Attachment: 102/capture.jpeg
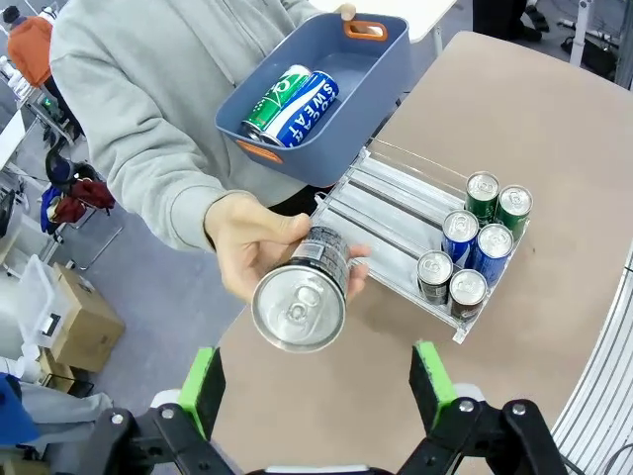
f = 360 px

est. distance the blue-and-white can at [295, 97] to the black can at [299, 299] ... 36.2 centimeters
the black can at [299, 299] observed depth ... 19.8 centimeters
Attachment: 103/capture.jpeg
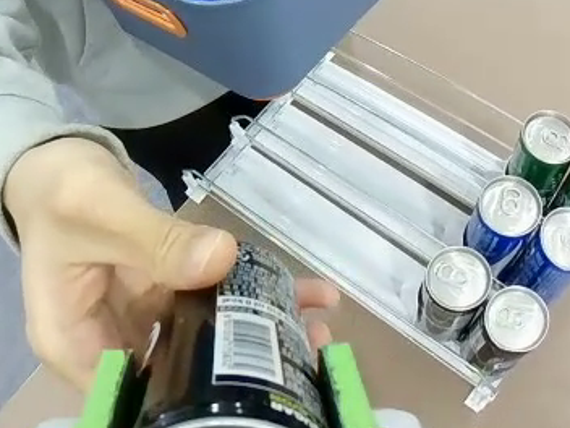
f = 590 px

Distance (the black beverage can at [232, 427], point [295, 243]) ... 48.9 centimeters
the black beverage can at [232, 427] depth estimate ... 10.3 centimeters
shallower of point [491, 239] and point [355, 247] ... Point [491, 239]
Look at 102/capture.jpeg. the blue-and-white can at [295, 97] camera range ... 47.3 centimeters
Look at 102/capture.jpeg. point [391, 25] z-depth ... 45.9 centimeters
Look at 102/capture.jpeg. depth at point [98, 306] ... 181.3 centimeters
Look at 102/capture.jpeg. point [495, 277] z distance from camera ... 50.4 centimeters
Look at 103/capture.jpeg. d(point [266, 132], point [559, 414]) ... 43.1 centimeters
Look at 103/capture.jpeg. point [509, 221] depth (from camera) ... 43.0 centimeters
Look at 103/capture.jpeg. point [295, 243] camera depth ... 59.2 centimeters
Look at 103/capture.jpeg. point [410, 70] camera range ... 66.4 centimeters
